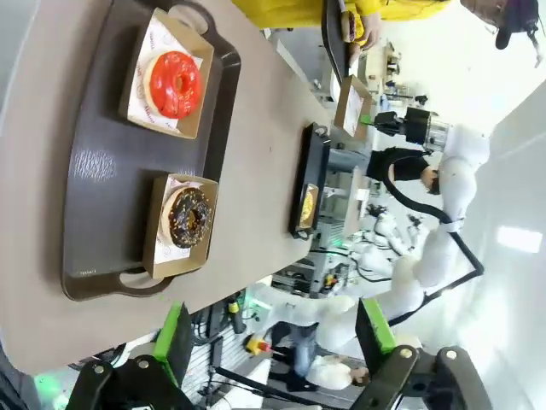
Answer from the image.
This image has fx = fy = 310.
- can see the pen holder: No
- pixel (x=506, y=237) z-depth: 111.5 in
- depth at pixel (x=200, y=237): 18.5 in
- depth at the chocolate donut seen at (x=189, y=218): 17.8 in
